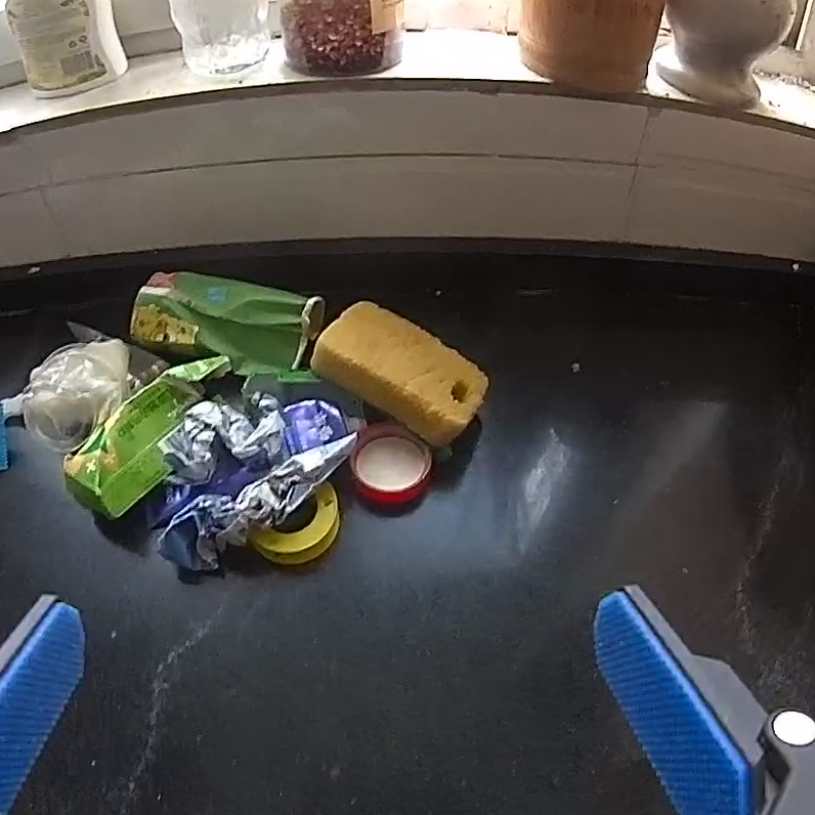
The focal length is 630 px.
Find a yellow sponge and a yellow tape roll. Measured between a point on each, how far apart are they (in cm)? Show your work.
Yellow sponge: pixel (396, 367), depth ≈ 37.4 cm
Yellow tape roll: pixel (283, 547), depth ≈ 35.1 cm
Difference in the image plane ≈ 12.3 cm
Depth difference = 37.4 - 35.1 = 2.3 cm
Total distance = √(difference in the image plane² + depth difference²) = √(12.3² + 2.3²) = 12.5 cm
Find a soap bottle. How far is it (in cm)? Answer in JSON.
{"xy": [60, 19], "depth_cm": 33.6}
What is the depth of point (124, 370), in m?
0.411
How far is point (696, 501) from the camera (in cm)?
36.6
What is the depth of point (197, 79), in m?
0.373
